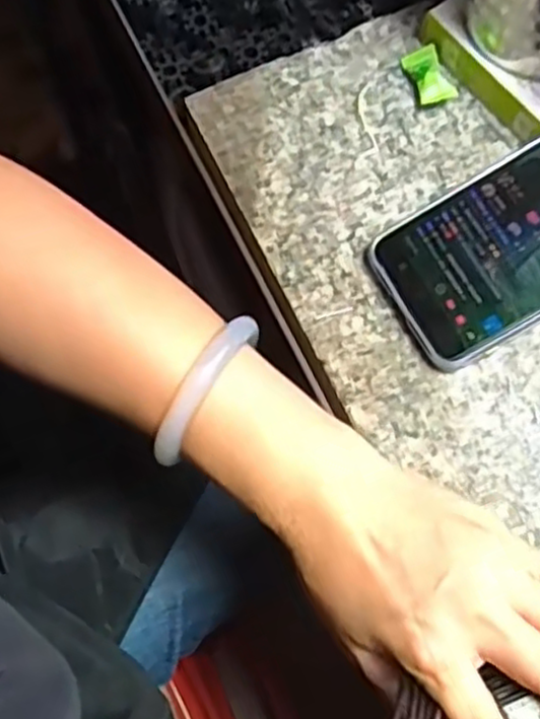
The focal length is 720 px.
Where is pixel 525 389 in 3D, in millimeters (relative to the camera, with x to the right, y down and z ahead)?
(118, 15, 327)

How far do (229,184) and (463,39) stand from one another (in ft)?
0.453

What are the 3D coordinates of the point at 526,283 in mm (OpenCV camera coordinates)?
(116, -33, 326)

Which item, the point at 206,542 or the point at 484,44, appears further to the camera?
the point at 206,542

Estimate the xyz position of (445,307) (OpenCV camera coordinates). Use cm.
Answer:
(8.1, -2.2, 33.1)

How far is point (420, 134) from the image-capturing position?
383 mm

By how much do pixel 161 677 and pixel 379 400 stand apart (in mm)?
283

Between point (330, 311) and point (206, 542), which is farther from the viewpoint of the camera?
point (206, 542)

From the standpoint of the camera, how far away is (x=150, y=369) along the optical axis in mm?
276

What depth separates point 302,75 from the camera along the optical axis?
402 mm

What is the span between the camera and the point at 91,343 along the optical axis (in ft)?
0.897

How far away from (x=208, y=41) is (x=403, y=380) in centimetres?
22.8

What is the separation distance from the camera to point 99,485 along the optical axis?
474 mm

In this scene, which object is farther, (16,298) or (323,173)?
(323,173)

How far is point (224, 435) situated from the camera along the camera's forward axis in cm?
27.6

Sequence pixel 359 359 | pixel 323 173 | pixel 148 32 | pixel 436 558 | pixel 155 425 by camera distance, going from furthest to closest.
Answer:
pixel 148 32 > pixel 323 173 > pixel 359 359 > pixel 155 425 > pixel 436 558

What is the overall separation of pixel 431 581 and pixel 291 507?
60 millimetres

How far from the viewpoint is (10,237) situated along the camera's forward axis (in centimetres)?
27.9

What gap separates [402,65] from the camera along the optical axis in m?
0.401

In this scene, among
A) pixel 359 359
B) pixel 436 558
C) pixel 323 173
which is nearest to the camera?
pixel 436 558

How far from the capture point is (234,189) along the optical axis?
37.7cm

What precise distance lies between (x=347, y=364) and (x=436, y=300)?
5.0 centimetres

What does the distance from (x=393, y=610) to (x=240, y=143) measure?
0.820ft
